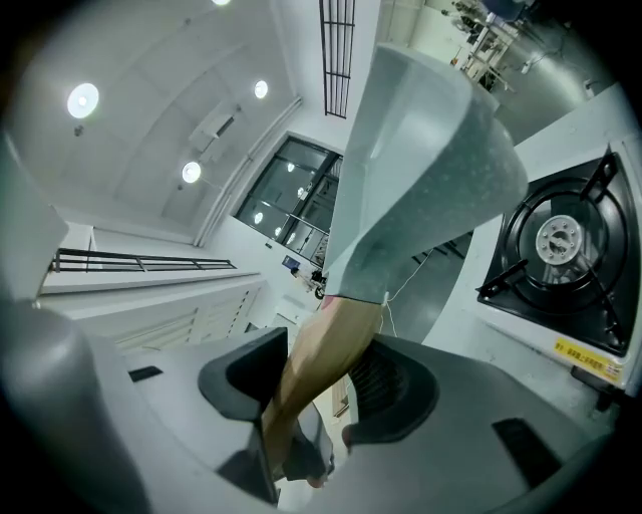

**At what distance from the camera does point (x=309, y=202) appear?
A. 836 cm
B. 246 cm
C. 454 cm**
C.

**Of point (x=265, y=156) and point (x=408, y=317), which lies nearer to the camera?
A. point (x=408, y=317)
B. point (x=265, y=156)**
A.

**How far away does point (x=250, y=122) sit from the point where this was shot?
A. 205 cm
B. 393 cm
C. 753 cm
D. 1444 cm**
B.

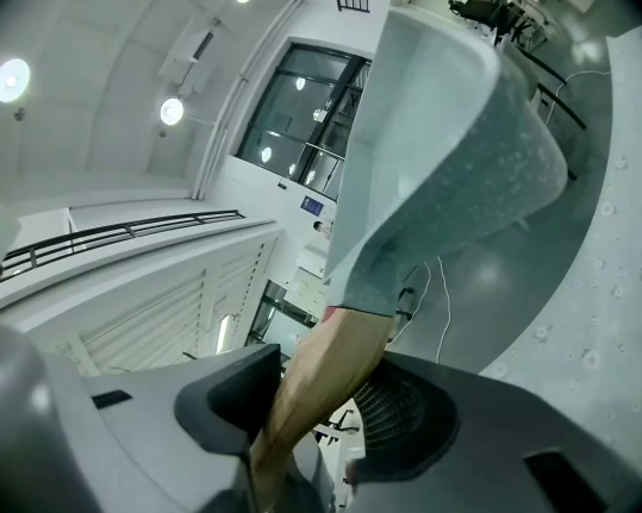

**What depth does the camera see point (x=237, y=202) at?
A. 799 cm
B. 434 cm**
B.

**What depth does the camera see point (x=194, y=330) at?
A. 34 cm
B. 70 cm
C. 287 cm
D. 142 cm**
C.

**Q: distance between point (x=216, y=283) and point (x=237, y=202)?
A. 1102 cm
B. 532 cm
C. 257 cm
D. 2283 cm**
C.

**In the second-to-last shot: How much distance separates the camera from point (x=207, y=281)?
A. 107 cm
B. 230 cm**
B.

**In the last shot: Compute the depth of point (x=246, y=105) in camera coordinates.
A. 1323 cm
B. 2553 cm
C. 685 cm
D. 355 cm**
D.

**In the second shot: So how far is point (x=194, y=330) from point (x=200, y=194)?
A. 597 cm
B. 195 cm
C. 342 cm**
C.

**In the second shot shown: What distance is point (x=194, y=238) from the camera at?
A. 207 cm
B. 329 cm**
A.

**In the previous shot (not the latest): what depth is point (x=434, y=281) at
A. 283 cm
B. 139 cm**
B.

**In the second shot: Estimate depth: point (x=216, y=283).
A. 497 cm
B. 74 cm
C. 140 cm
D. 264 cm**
D.

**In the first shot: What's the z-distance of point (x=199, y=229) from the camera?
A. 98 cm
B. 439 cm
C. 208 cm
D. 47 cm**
B.

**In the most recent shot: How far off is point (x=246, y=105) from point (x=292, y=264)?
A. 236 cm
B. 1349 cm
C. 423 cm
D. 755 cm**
C.

